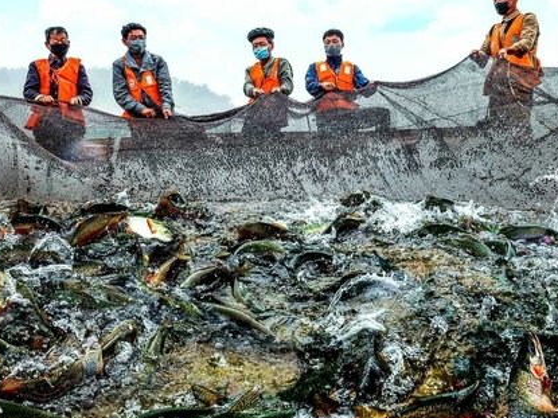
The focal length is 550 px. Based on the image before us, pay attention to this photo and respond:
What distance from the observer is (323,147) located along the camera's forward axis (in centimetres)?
735

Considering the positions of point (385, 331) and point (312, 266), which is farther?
point (312, 266)

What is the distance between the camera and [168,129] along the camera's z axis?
7260mm

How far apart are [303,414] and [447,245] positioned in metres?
2.97

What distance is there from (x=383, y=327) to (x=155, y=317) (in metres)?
1.46

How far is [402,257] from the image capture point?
4.88 meters

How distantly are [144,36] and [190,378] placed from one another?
25.1ft

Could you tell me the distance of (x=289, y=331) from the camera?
343 centimetres

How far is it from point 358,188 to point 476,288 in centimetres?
331

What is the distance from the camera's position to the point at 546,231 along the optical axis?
512 centimetres

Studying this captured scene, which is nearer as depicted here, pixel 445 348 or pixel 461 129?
pixel 445 348

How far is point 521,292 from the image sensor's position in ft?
12.8

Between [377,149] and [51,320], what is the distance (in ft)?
16.1

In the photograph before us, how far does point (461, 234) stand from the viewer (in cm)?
512

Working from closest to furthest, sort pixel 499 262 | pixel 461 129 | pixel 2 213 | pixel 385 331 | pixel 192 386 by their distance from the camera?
pixel 192 386 < pixel 385 331 < pixel 499 262 < pixel 2 213 < pixel 461 129

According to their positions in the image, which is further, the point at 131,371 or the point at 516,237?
the point at 516,237

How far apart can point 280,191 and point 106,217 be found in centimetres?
261

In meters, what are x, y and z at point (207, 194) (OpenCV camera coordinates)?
(-0.94, -0.20, 7.23)

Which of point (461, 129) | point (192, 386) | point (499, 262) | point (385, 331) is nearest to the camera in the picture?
point (192, 386)

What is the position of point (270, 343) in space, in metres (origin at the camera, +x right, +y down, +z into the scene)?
(-0.05, 0.80, 3.25)

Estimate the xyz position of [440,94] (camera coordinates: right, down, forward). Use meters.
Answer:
(2.15, -1.52, 7.16)

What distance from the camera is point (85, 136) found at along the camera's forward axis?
715 cm

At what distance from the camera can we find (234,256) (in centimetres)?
473
